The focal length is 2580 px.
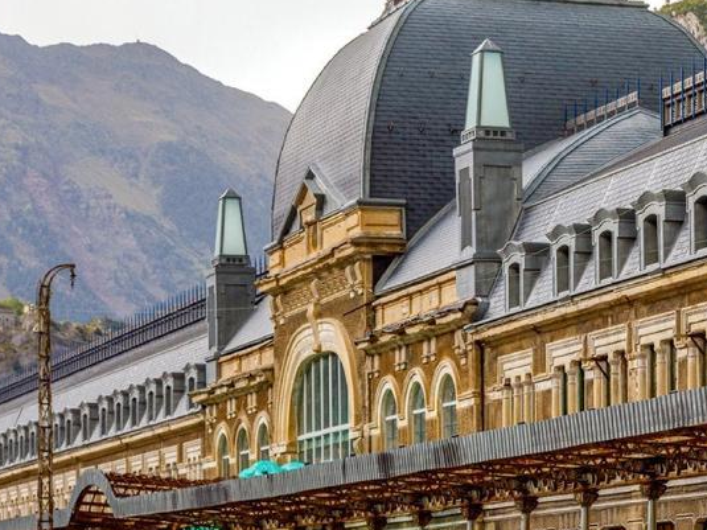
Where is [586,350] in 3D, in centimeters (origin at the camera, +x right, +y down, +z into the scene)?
(559, 206, 6197)

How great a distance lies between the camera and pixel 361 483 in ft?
178

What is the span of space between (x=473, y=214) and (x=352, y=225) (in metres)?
7.62

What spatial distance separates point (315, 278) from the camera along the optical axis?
7887cm

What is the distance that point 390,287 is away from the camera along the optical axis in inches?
2891

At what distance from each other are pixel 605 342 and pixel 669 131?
8429 mm

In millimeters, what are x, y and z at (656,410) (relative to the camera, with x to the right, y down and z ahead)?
(4923, 2365, 41915)

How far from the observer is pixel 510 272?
217 feet

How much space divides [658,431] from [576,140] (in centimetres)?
3070

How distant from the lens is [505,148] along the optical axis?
6974 centimetres

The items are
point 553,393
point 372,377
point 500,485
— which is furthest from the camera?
point 372,377

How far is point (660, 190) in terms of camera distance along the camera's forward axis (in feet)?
191

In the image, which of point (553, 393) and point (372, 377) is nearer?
point (553, 393)

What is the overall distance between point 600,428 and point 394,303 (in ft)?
97.8

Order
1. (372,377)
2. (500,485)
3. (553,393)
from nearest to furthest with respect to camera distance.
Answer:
(500,485)
(553,393)
(372,377)

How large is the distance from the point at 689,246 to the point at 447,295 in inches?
563

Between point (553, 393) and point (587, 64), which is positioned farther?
point (587, 64)

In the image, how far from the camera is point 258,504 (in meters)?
63.5

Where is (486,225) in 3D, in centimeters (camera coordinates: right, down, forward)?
(355, -105, 6856)

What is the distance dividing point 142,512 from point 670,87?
702 inches

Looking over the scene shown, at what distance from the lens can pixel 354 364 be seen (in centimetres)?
7571

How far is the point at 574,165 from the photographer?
233 ft

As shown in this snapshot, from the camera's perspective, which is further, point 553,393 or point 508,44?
point 508,44
